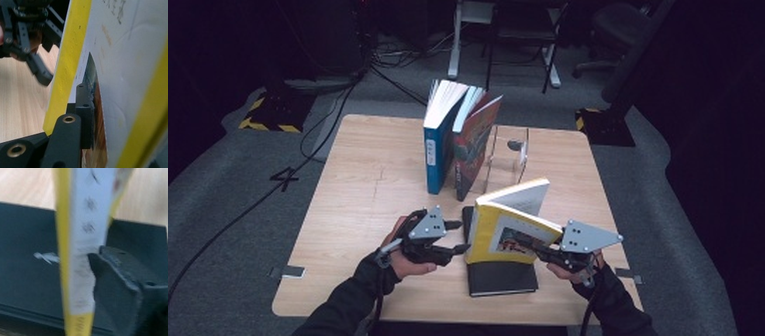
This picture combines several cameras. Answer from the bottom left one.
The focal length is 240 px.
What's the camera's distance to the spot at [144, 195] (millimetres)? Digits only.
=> 389
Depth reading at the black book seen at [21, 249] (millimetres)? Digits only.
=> 228
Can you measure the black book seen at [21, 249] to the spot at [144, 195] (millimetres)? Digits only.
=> 231
